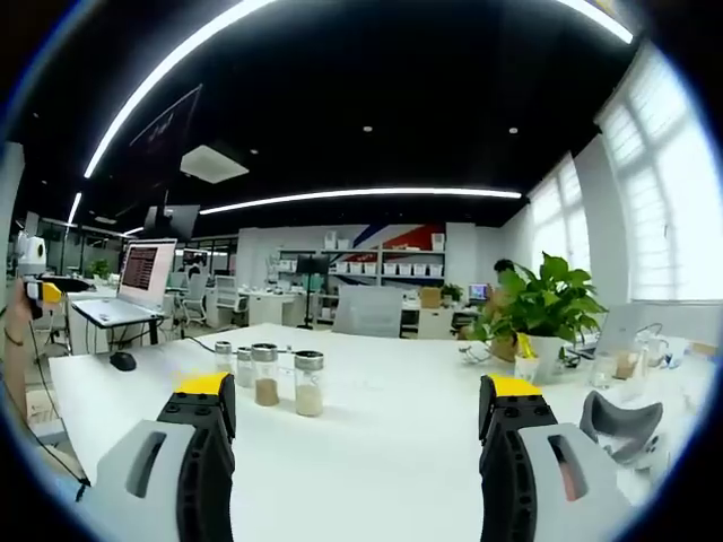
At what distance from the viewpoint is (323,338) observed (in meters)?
1.072

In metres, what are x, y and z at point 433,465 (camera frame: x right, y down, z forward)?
(0.105, 0.278, 0.241)

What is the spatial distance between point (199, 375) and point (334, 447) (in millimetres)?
404

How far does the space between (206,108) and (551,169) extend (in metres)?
4.543

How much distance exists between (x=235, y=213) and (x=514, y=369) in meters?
5.993

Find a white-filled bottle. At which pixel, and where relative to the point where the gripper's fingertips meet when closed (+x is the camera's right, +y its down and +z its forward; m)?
[307,383], offset (-0.104, 0.150, 0.264)

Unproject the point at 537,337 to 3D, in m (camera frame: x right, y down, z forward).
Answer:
(0.494, 0.185, 0.507)

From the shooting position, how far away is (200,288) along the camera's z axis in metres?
2.652

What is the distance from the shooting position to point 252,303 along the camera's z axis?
3.450 metres

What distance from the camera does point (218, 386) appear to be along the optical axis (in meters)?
0.084

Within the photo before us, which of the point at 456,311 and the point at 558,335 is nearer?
the point at 558,335

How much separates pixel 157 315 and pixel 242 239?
5.430m

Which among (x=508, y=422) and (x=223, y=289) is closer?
(x=508, y=422)

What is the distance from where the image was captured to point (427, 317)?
281.6cm

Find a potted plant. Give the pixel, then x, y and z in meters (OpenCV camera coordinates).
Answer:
(542,316), at (0.491, 0.124, 0.490)

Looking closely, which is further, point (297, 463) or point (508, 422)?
point (297, 463)

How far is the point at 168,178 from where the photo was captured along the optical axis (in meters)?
0.481

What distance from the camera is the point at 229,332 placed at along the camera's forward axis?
95.6 centimetres

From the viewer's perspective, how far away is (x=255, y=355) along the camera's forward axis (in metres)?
0.407

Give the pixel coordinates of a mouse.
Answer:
(122,361)

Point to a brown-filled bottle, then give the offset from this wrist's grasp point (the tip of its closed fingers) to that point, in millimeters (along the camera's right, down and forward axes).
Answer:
[267, 375], offset (-190, 149, 279)
